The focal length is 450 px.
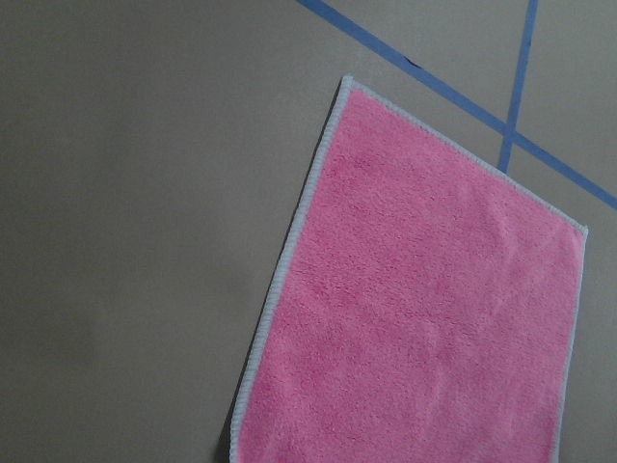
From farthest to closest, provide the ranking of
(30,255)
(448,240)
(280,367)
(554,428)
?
(554,428)
(448,240)
(280,367)
(30,255)

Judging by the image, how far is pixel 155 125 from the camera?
224 millimetres

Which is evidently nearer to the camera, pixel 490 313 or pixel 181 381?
pixel 181 381

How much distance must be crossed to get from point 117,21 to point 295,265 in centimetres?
15.4

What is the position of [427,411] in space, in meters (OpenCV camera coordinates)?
(0.074, 0.110, 0.278)

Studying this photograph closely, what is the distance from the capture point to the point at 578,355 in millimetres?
349

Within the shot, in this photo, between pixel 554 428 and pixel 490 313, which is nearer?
pixel 490 313

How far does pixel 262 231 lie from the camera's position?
24.4 cm

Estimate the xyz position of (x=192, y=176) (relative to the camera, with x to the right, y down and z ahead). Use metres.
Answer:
(-0.060, -0.030, 0.230)

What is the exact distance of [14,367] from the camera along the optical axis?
19.0 cm

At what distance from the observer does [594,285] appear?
14.36 inches

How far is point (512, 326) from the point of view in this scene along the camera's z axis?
0.316 m

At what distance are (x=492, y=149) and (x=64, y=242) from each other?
0.282 meters

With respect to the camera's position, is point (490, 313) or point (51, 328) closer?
point (51, 328)

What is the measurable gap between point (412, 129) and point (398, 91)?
2.7cm

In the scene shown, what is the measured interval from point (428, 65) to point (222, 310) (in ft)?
0.701

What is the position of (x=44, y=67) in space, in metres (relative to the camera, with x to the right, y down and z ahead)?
(-0.121, -0.077, 0.205)

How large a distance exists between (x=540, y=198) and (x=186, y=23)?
0.278 metres

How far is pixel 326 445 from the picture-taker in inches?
9.67

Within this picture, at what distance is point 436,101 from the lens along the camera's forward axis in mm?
307

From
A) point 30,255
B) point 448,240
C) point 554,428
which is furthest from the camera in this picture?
point 554,428

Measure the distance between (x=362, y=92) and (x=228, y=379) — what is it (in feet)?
0.610

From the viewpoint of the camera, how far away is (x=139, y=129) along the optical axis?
8.69 inches
